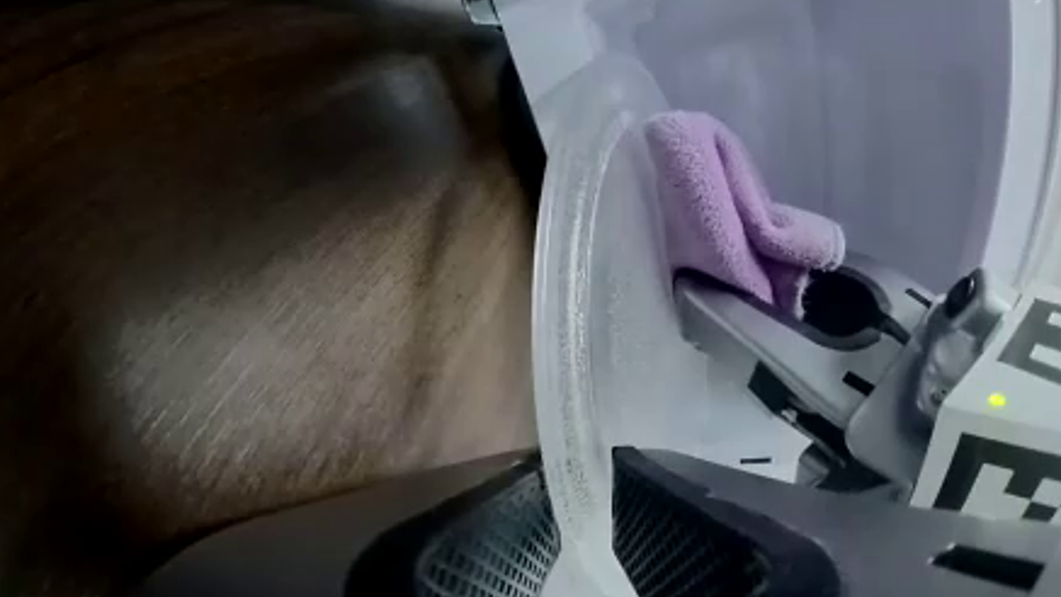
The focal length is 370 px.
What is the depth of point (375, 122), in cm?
9.2
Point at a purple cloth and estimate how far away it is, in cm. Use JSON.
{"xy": [724, 226], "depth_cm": 14.0}
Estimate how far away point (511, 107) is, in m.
0.167
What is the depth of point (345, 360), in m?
0.078
